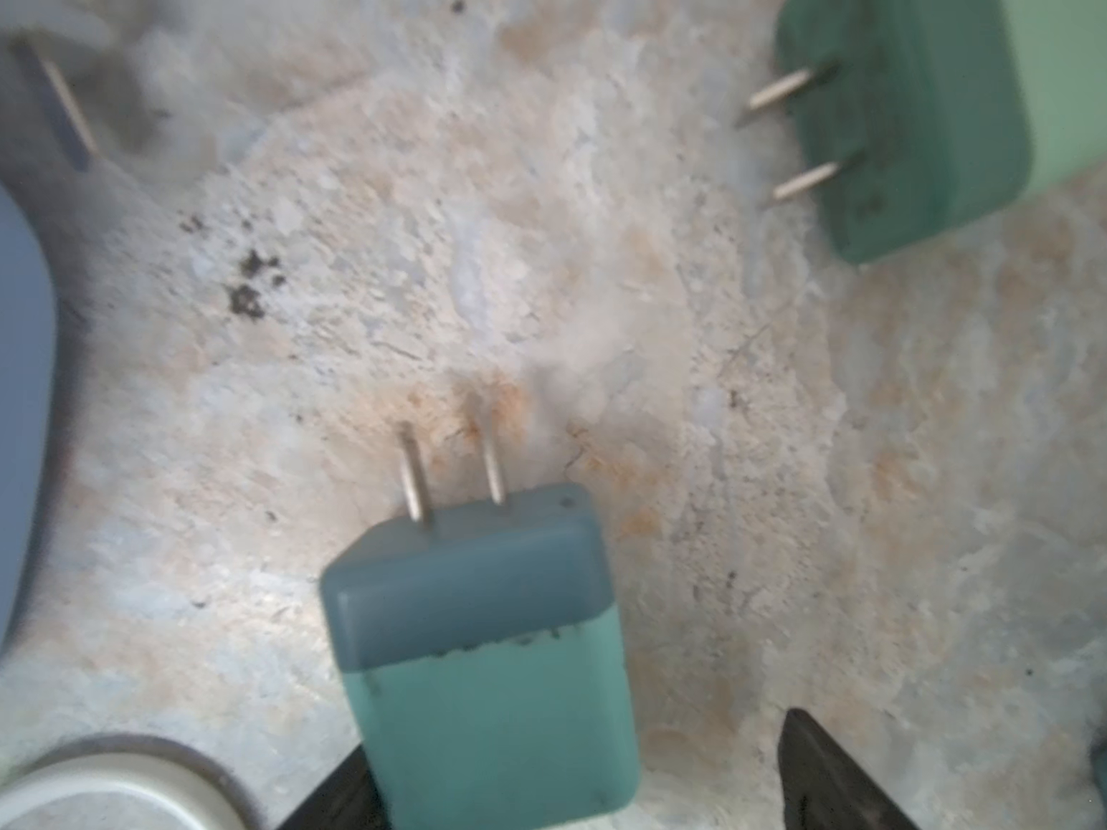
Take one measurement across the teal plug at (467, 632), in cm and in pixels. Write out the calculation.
Real span ≈ 3.9 cm
Edges: (336, 661), (614, 600)
Span in pixels = √((614 - 336)² + (661 - 600)²) = 285 px
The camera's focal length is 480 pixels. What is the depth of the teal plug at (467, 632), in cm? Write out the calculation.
Distance from the camera = focal length × real span / span in pixels = 480 × 3.9 / 285 = 6.6 cm
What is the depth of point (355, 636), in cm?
6.6
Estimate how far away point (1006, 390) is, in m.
0.095
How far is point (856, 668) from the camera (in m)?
0.102
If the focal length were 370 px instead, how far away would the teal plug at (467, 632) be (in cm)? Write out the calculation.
Distance from the camera = focal length × real span / span in pixels = 370 × 3.9 / 285 = 5.1 cm
